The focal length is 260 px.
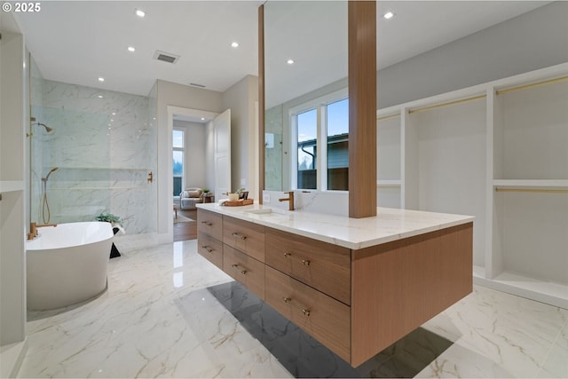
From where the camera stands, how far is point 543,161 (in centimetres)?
251

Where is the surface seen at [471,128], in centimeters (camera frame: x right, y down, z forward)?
(216, -70, 298)

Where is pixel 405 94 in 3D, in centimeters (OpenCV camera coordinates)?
(168, -132, 359)

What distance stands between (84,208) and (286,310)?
496cm

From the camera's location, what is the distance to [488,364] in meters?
1.55

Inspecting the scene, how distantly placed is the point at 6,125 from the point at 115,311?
5.26ft

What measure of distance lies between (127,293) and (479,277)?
142 inches

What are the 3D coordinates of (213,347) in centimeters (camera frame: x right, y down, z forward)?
(-47, 106, 174)

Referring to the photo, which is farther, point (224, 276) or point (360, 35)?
point (224, 276)

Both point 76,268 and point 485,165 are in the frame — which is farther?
point 485,165

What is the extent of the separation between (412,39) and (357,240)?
3.10 metres

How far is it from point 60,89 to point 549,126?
692 centimetres

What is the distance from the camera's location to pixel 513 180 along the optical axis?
242cm

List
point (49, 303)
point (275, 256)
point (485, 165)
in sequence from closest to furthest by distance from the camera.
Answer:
point (275, 256)
point (49, 303)
point (485, 165)

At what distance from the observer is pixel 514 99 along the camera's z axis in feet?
8.77

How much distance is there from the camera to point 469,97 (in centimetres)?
279

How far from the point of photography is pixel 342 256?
104cm

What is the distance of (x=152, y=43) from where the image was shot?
130 inches

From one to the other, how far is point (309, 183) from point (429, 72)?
2.53m

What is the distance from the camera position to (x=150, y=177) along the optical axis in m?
5.12

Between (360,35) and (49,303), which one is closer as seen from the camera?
(360,35)

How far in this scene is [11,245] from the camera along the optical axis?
1646 mm

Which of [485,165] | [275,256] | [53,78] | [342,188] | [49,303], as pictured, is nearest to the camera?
[275,256]
